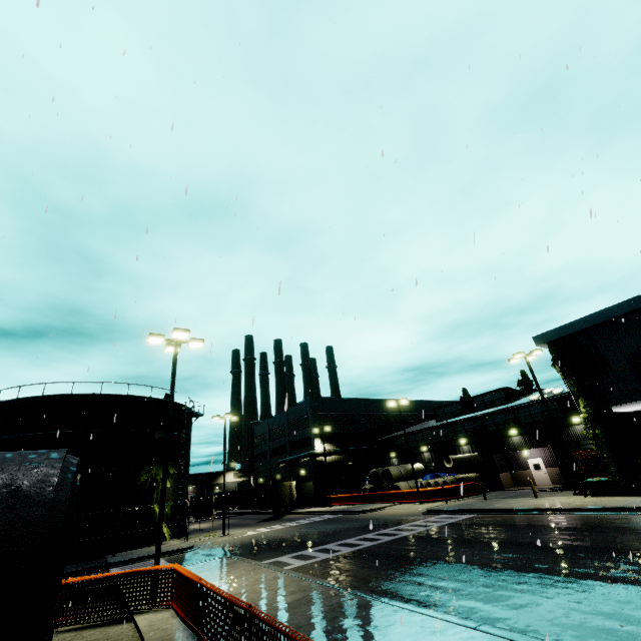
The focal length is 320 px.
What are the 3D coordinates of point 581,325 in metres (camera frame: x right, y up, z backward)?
(17.57, -0.30, -21.58)

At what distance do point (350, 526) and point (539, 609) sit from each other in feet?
62.4

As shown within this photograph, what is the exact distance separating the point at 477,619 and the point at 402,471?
33139mm

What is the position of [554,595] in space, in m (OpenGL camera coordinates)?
(5.80, -6.82, -7.95)

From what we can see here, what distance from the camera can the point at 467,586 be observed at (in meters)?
9.28

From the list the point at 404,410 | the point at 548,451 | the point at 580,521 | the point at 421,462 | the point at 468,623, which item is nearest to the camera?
the point at 468,623

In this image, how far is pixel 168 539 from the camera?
25.9 metres

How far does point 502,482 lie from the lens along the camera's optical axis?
33750mm

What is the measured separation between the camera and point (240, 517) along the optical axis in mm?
47656

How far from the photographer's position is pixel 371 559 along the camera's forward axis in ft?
45.0

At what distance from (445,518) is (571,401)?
1789 cm

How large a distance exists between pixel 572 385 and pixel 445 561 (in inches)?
661

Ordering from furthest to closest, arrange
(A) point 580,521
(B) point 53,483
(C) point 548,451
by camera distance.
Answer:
(C) point 548,451, (A) point 580,521, (B) point 53,483

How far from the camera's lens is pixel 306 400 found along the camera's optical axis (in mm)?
50969

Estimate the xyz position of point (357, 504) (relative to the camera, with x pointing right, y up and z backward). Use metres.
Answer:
(4.41, -22.18, -38.69)

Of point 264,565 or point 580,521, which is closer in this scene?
point 264,565

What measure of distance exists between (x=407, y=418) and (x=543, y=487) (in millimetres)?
29545

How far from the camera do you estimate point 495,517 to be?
19609 mm

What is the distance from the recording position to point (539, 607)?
744 cm

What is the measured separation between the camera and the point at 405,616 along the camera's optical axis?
725cm

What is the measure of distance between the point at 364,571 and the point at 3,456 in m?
13.1

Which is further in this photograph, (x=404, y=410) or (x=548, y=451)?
(x=404, y=410)
